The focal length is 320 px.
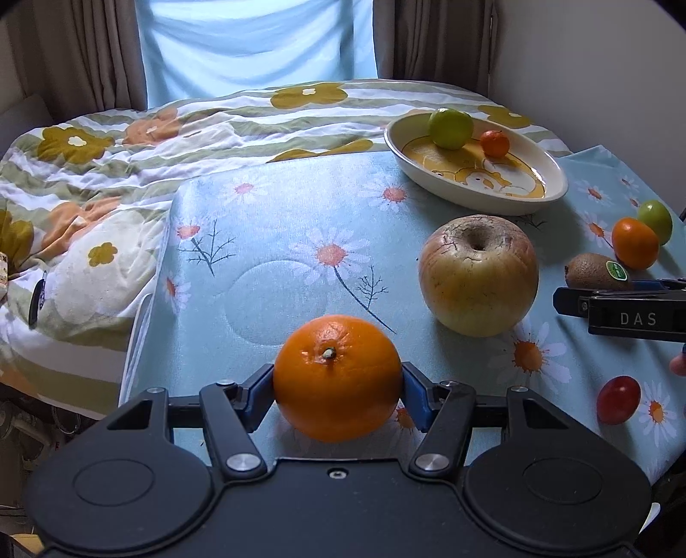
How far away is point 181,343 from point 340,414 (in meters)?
0.126

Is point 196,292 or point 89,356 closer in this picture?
point 196,292

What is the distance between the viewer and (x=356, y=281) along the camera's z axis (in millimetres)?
217

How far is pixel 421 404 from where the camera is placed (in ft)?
0.340

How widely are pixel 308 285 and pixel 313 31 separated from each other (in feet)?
5.003

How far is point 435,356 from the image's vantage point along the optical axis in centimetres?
18.1

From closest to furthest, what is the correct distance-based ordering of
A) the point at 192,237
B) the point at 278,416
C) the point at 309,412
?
the point at 309,412 < the point at 278,416 < the point at 192,237

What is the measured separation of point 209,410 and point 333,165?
28.9 centimetres

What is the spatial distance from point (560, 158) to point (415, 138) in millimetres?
241

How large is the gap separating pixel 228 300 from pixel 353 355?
121 mm

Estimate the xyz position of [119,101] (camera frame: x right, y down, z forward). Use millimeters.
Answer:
(-1017, -915, 1016)

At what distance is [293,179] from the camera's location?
0.301 m

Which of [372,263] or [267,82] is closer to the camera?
[372,263]

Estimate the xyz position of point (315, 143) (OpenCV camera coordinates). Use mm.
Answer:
(-56, -385, 736)

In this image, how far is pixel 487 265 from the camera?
14.6 cm

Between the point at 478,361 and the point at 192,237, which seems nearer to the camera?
the point at 478,361

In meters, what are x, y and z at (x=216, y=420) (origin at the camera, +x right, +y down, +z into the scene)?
(-0.033, 0.034, 0.079)

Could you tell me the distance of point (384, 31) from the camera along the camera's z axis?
1.060 m

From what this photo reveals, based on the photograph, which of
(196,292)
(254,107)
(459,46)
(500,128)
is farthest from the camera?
(459,46)

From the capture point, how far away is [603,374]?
161mm

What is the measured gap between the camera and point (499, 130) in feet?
1.063

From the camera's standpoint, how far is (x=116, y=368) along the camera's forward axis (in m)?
0.464

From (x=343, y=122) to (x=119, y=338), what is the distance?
2.546 ft
